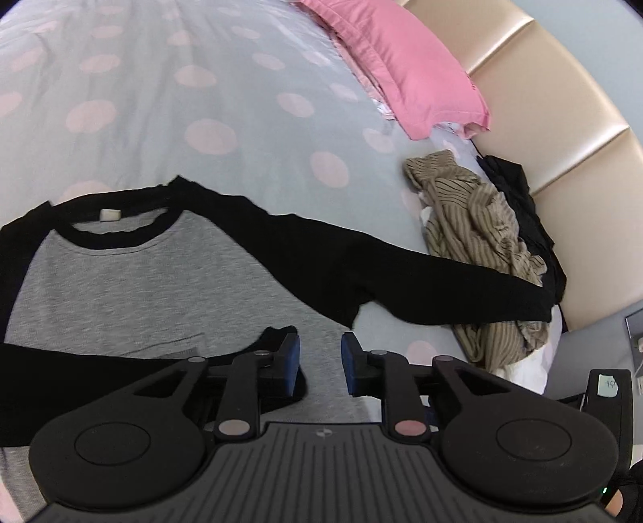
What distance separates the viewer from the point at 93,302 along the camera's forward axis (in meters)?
0.196

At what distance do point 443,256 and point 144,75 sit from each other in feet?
1.776

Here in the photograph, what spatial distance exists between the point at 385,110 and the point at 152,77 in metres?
0.505

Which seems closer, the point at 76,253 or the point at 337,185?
the point at 76,253

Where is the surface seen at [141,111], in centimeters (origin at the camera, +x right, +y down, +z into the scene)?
(-23.6, -20.3, 29.6)

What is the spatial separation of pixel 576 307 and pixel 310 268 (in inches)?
36.43

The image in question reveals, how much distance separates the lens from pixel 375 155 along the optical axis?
1.664ft

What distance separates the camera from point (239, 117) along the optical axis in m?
0.377

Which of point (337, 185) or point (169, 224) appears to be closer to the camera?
point (169, 224)

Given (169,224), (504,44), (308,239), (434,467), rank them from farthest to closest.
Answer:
(504,44) > (308,239) > (169,224) > (434,467)

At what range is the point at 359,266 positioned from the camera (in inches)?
13.82

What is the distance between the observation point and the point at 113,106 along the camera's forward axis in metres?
0.275

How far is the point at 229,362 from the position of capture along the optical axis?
0.236 metres

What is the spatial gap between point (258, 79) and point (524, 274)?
1.823 ft

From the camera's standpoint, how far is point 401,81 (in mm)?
627

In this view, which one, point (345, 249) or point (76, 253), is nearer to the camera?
point (76, 253)

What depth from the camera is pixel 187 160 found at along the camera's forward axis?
11.97 inches

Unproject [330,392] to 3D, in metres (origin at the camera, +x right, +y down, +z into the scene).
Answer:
(0.007, 0.120, 0.273)

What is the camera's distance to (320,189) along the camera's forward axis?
391 mm

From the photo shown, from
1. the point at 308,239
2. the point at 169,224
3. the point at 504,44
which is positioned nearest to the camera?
the point at 169,224

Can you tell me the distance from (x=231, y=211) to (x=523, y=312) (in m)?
0.412

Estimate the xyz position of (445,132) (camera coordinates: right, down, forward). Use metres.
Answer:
(0.366, -0.404, 0.777)

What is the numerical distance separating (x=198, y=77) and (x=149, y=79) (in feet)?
0.272
